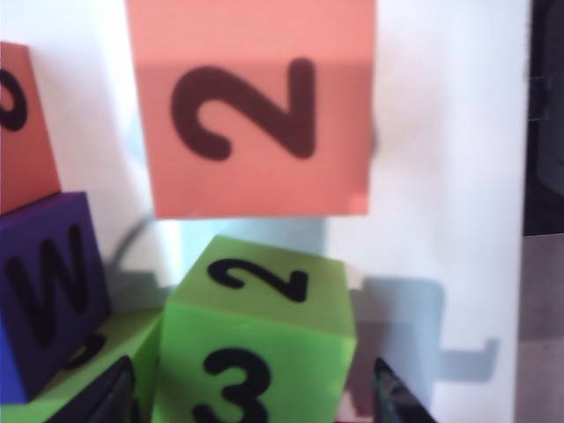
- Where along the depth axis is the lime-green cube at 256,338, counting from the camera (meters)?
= 0.102
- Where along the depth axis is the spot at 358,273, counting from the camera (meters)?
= 0.150
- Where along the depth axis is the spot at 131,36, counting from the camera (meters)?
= 0.082
